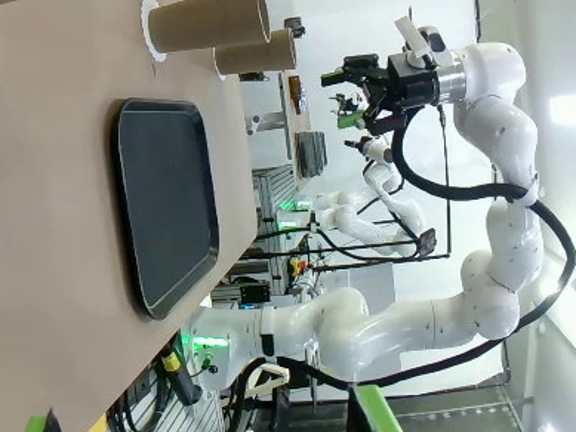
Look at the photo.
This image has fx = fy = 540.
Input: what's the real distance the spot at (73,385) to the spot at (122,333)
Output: 11.9 cm.
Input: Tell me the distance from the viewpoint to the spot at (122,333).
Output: 55.7 cm.
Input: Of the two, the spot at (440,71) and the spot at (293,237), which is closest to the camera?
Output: The spot at (440,71).
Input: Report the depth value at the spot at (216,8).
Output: 67.6 cm.
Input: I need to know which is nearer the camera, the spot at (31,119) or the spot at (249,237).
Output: The spot at (31,119).
